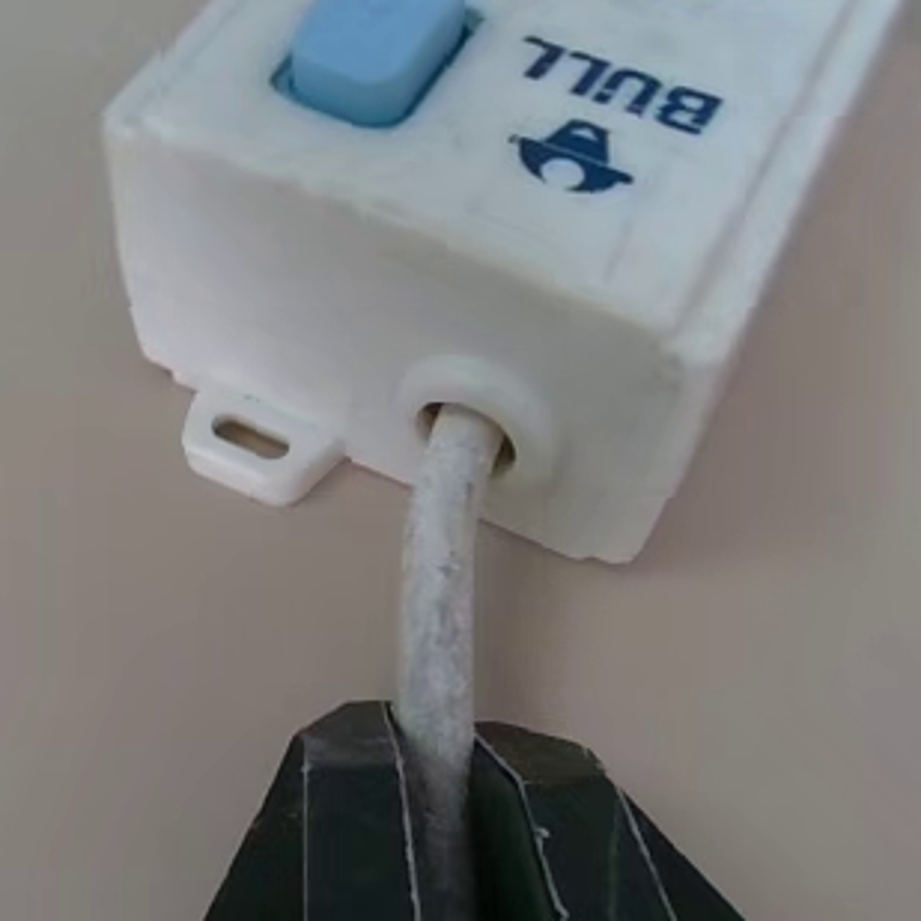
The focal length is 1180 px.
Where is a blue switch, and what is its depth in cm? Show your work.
Position in the image: (371, 37)
Opposite edges: (316, 1), (432, 78)
Span in pixels = sqrt((432 - 316)**2 + (78 - 1)**2) = 139 px
Real span ~ 1.4 cm
Depth = focal length * real span / span in pixels = 1180 * 1.4 / 139 = 11.9 cm
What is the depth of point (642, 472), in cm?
11.6
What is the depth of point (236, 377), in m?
0.13
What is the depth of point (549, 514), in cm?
12.5
